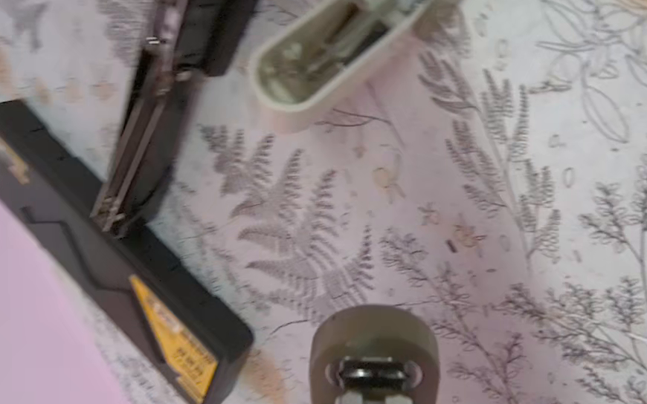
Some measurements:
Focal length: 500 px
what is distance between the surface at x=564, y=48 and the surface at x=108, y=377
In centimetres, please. The distance of the surface at x=564, y=48 from the surface at x=108, y=377 is about 54.7 cm.
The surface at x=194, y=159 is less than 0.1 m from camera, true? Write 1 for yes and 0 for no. 0
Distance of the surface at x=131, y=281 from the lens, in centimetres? Along the camera's viewing axis, the surface at x=131, y=281 is 34.6 cm out.
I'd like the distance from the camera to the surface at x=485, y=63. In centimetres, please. The depth of the surface at x=485, y=63 is 17.0 cm.
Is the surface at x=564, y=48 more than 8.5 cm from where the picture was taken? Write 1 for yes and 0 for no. 1
